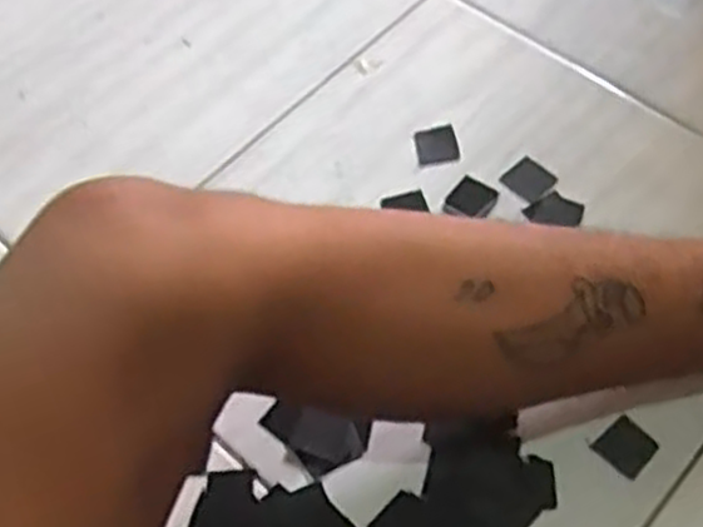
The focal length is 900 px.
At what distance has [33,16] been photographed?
0.826 metres

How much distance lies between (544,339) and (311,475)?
181mm

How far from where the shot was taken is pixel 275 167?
711 millimetres

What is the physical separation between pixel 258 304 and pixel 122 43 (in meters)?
0.442

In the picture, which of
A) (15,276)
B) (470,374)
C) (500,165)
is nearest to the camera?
(15,276)

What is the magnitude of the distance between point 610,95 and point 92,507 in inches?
18.79

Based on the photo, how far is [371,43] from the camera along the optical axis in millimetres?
761

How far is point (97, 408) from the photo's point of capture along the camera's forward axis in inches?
17.51

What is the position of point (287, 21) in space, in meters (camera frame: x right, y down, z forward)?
(-0.054, -0.209, 0.781)

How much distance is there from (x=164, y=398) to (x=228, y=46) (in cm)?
41.6

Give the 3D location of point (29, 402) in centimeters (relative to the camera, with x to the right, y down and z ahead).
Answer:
(-15.0, 6.5, 44.2)

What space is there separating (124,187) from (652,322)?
29.4 cm

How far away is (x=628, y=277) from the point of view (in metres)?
0.493

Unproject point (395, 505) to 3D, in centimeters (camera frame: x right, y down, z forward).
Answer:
(2.7, 14.6, 54.6)

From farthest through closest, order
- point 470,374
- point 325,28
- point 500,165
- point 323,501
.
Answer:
point 325,28, point 500,165, point 323,501, point 470,374

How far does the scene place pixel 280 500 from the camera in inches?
22.12

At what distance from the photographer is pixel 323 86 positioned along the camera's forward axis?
2.432 ft

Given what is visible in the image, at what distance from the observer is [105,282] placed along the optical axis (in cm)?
43.0

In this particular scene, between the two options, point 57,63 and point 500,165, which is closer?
point 500,165

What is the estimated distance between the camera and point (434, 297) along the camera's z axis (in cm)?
46.7

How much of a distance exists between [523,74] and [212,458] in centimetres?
38.8

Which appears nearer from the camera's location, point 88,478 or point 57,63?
point 88,478

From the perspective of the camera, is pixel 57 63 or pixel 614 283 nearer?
pixel 614 283
